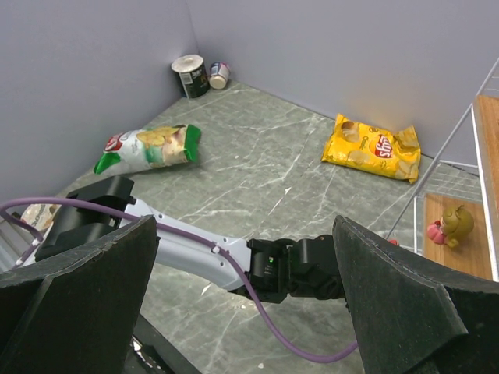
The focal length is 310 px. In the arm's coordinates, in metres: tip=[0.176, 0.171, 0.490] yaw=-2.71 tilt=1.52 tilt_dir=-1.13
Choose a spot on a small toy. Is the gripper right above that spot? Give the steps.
Small toy: pixel (456, 224)
Spot straight below the gripper: (279, 362)
Gap right in the image ≈ 0.218 m
Gap up in the image ≈ 0.102 m
Image right, in the arm's axes = (cos(yaw), sin(yaw)) = (cos(-2.71), sin(-2.71)) = (-0.908, -0.418)
Image up, in the arm's axes = (-sin(yaw), cos(yaw)) = (0.418, -0.908)
Move = gap right × image right + gap up × image up = 0.218 × (-0.908, -0.418) + 0.102 × (0.418, -0.908) = (-0.155, -0.184) m
New position = tip + move = (0.176, 0.171) + (-0.155, -0.184) = (0.021, -0.013) m
Length of the move = √((-0.155)² + (-0.184)²) = 0.241 m
Lined up (within 0.02 m)? 0.241 ≥ 0.02, so no
